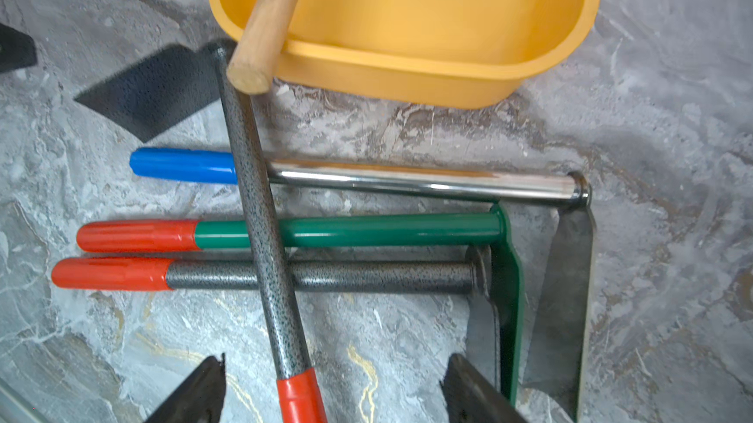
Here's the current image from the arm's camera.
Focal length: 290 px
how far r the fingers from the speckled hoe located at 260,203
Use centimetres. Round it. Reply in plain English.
13 centimetres.
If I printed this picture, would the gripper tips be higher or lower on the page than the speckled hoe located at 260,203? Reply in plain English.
The gripper tips are lower in the picture.
